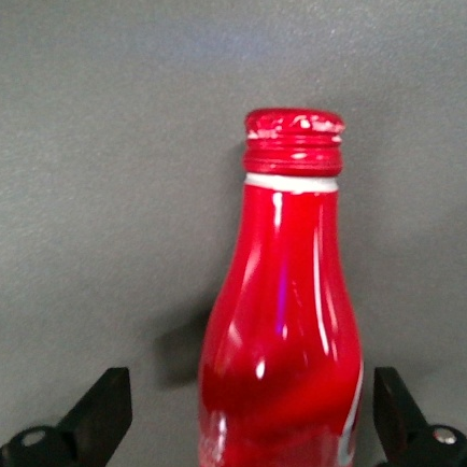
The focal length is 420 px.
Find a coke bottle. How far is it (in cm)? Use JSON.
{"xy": [282, 353], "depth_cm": 11.2}
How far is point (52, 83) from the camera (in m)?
0.137
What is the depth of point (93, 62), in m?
0.136
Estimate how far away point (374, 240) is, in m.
0.152
